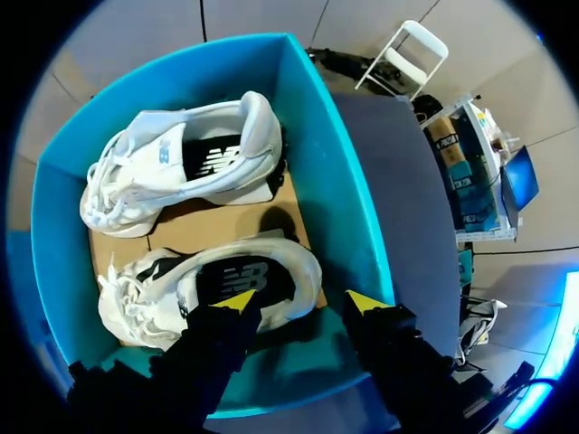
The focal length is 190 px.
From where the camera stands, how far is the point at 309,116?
0.136 m

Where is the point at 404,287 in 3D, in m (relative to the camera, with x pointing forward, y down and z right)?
(0.269, 0.107, 0.168)

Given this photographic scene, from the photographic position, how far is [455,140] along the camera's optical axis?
74.5 cm

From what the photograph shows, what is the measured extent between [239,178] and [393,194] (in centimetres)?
24.1

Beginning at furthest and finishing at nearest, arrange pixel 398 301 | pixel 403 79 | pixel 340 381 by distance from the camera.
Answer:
pixel 403 79 → pixel 398 301 → pixel 340 381

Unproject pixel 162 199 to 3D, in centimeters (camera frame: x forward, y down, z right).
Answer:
(12.1, -1.8, -11.2)

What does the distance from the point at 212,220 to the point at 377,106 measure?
0.352 meters

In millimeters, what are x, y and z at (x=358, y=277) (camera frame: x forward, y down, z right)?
(135, 41, 42)

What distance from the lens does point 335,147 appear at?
11.8cm

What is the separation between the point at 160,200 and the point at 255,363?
0.165 meters

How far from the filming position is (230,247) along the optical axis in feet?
0.450

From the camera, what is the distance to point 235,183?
0.482ft

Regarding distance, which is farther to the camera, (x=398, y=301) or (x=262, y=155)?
(x=398, y=301)

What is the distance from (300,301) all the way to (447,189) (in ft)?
4.024

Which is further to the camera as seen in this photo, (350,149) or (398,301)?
(398,301)

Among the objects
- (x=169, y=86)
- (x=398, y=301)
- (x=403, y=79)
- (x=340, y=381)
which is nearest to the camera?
(x=340, y=381)

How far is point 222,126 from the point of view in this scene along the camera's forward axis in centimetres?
16.5

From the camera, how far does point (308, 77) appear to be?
0.377 feet

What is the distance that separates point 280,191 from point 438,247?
1.008 ft

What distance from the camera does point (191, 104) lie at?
0.165 metres

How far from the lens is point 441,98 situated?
4.169 feet

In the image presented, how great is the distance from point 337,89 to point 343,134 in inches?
59.26
